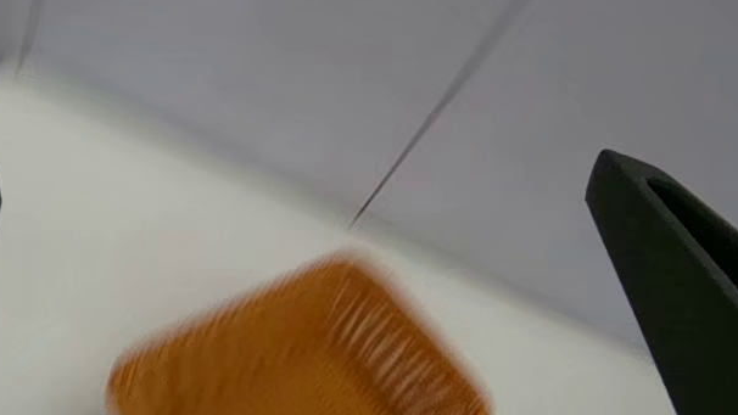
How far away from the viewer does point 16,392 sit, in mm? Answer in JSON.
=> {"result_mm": 562}
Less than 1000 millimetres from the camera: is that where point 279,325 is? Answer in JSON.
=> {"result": true}
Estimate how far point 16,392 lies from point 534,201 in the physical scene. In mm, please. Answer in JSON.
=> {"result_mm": 535}
